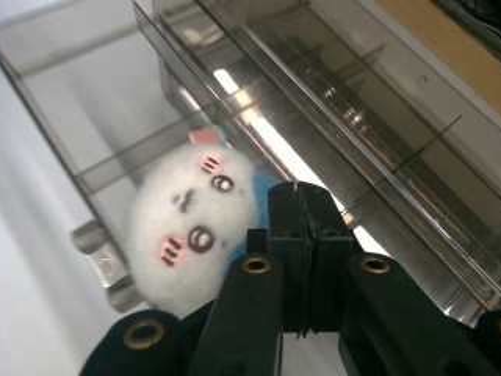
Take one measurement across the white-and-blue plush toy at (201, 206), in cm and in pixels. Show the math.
True span ≈ 5.3 cm
Edge pixels: (142, 293), (239, 152)
Span in pixels = √((239 - 142)² + (293 - 152)²) = 171 px
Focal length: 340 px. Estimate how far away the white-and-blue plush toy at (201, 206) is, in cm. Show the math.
Distance = focal length × true span / span in pixels = 340 × 5.3 / 171 = 10.5 cm
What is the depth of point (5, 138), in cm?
21.7
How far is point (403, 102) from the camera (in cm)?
24.6
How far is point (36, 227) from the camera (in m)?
0.20
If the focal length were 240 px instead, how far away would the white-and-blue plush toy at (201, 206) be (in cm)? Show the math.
Distance = focal length × true span / span in pixels = 240 × 5.3 / 171 = 7.4 cm
